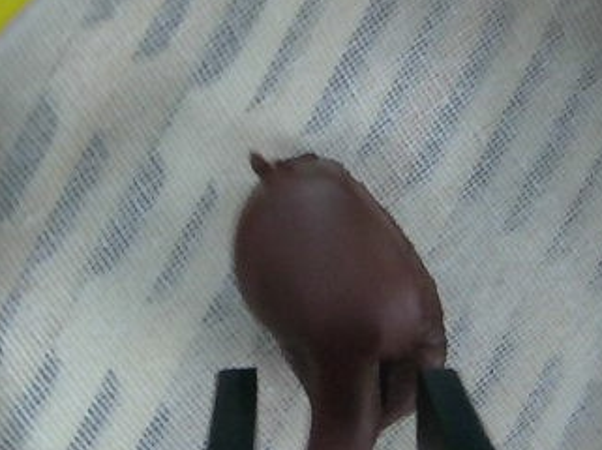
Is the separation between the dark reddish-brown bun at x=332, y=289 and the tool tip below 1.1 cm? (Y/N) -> N
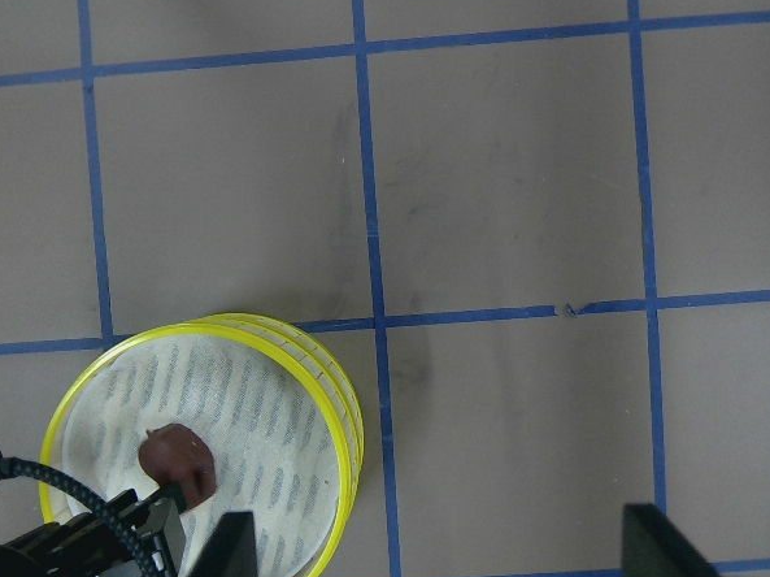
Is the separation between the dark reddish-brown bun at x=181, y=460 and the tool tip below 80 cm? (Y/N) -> Y
